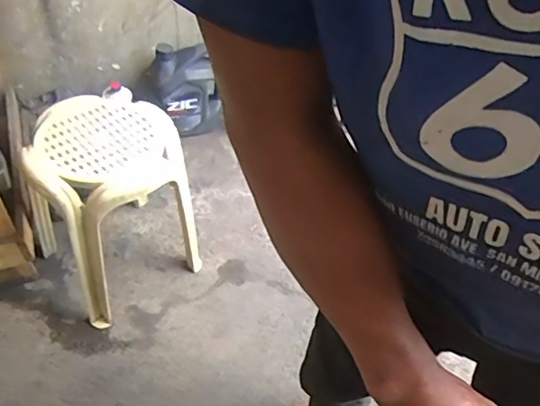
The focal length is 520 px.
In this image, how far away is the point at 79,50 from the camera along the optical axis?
149.0 cm

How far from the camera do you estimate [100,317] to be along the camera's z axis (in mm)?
1225

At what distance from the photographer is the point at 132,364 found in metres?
1.191

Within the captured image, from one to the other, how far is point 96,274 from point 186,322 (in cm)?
26.9

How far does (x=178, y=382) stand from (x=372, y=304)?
895 millimetres

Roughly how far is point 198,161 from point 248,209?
26.1 centimetres

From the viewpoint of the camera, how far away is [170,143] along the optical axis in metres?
1.126

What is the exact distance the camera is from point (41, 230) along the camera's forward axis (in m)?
1.297

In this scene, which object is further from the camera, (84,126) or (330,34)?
(84,126)

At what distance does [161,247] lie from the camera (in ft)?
4.675

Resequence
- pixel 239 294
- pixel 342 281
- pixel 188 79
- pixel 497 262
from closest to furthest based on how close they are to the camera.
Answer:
pixel 497 262 → pixel 342 281 → pixel 239 294 → pixel 188 79

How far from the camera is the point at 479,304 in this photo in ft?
1.406

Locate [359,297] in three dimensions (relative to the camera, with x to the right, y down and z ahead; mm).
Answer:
(69, 73, 398)

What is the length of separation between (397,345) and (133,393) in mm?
906

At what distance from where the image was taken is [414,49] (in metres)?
0.212

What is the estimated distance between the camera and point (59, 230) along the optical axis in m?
1.353

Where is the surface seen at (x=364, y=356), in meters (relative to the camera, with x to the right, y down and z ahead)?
(0.076, 0.123, 0.414)

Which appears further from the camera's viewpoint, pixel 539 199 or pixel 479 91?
pixel 539 199

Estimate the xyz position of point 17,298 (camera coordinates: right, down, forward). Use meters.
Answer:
(-0.615, 0.232, 1.261)

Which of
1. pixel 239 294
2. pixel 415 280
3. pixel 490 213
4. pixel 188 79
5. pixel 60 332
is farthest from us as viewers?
pixel 188 79

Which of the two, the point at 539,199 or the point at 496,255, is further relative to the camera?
the point at 496,255

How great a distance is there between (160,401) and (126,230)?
0.490 meters

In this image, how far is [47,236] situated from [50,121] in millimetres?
373
